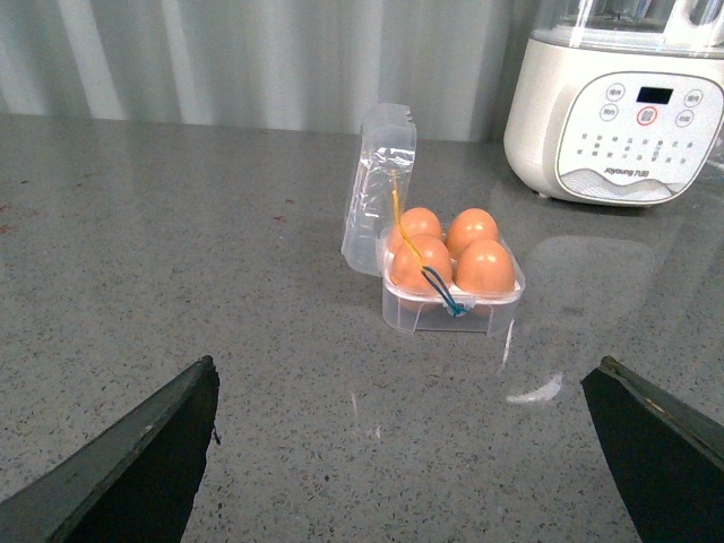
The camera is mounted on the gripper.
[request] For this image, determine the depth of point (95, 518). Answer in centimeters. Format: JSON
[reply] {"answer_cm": 6.0}
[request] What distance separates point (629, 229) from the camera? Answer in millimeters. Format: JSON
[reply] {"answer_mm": 489}
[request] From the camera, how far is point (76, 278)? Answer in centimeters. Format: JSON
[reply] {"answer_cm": 36.0}
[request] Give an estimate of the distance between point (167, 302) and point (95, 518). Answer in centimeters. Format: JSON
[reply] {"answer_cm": 30.0}
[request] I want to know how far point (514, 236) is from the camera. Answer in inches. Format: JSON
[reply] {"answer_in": 18.1}
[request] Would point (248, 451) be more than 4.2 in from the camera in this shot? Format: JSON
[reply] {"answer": true}
